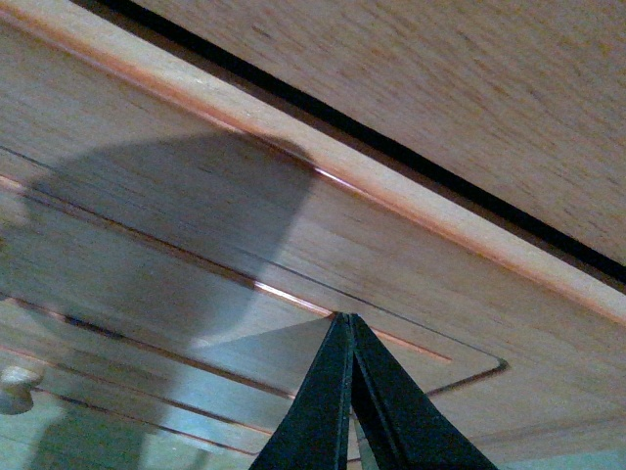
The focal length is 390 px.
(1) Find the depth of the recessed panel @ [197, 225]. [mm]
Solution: 75 mm
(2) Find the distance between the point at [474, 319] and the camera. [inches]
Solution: 3.4 in
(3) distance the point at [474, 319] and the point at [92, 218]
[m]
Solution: 0.084 m
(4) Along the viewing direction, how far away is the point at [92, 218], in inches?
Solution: 3.1 in
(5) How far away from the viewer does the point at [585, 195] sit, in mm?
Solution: 64 mm
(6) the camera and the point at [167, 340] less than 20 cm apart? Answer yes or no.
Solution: yes
